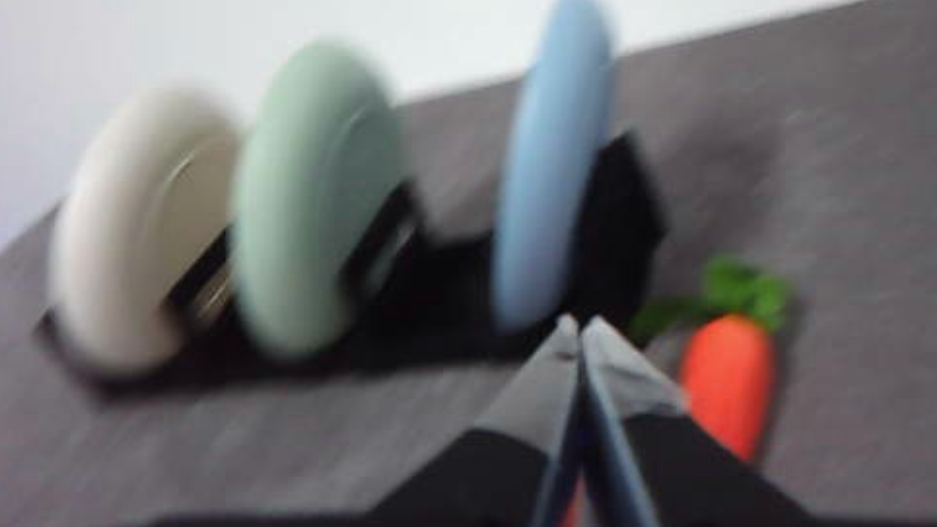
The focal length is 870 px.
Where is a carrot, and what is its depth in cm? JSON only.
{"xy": [729, 356], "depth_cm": 40.5}
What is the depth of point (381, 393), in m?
0.523
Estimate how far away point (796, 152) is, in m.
0.594
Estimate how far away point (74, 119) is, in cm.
102.4
